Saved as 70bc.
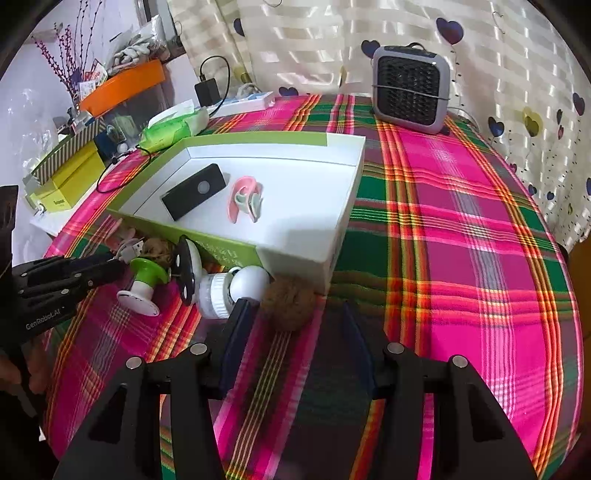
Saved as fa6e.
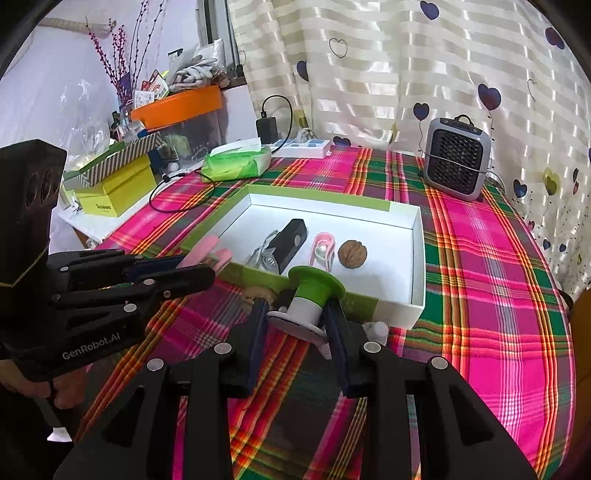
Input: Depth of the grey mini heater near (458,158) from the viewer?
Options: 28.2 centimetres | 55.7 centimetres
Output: 28.2 centimetres
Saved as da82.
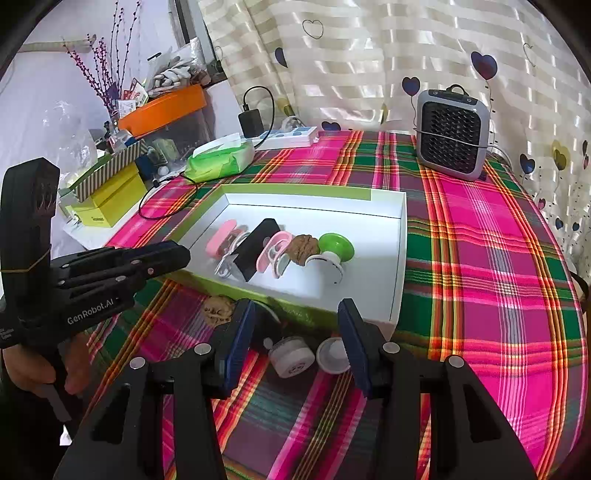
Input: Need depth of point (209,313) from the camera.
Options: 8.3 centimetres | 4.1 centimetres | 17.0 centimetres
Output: 17.0 centimetres
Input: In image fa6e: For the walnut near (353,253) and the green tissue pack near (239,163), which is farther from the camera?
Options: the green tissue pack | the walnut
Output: the green tissue pack
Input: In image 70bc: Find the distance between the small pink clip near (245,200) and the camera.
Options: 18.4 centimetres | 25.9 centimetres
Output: 18.4 centimetres
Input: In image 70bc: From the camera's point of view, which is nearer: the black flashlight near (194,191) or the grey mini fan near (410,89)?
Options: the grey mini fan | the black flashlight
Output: the black flashlight
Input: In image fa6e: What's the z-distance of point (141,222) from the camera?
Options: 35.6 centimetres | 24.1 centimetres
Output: 35.6 centimetres
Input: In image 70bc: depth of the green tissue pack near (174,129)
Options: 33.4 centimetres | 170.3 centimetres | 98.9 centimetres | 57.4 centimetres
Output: 33.4 centimetres
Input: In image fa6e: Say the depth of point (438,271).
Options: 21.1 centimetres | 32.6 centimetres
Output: 21.1 centimetres
